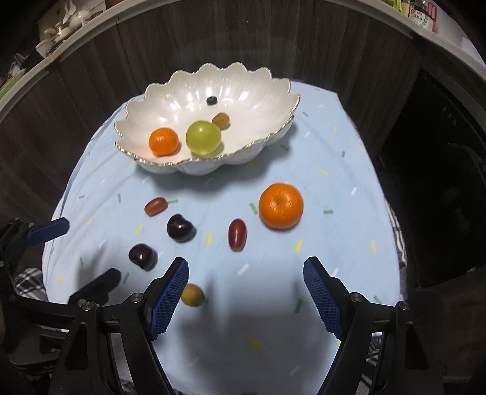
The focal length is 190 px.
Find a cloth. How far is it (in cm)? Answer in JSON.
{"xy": [260, 338], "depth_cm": 14.9}
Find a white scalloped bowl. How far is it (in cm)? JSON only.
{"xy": [258, 103], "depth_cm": 30.2}
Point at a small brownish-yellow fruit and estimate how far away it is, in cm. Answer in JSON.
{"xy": [193, 297], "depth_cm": 15.8}
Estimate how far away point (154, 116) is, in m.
0.290
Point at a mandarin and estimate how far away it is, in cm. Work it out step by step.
Pixel: (281, 204)
Edges: (280, 183), (280, 229)
Span in the image = 229 - 183 = 46 px
True span: about 4.7 cm
Depth = focal length * true span / span in the image = 190 * 4.7 / 46 = 19.4 cm
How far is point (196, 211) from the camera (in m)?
0.219
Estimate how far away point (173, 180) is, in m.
0.244
